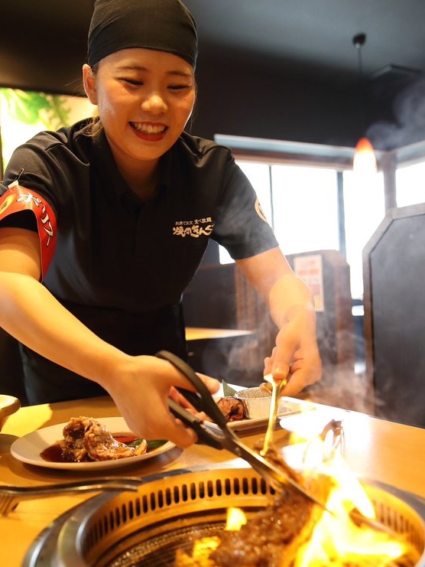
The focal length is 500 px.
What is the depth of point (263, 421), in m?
1.084
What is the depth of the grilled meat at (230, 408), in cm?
108.4
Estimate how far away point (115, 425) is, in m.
0.910
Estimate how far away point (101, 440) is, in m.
0.882
